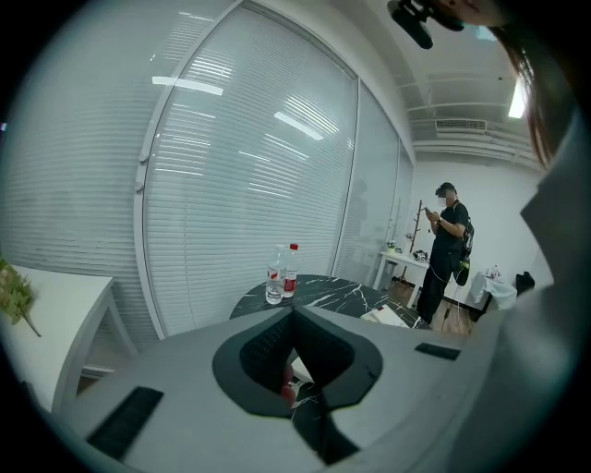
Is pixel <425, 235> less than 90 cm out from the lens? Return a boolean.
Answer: false
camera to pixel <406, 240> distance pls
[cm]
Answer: Its depth is about 160.6 cm.
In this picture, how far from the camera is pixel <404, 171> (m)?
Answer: Its depth is about 1.693 m.
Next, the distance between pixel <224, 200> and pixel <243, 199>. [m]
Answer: About 0.078 m, straight-line.
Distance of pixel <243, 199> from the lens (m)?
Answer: Pixel <243, 199> sits about 0.562 m away.
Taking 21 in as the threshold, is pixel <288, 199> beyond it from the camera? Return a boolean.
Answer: true
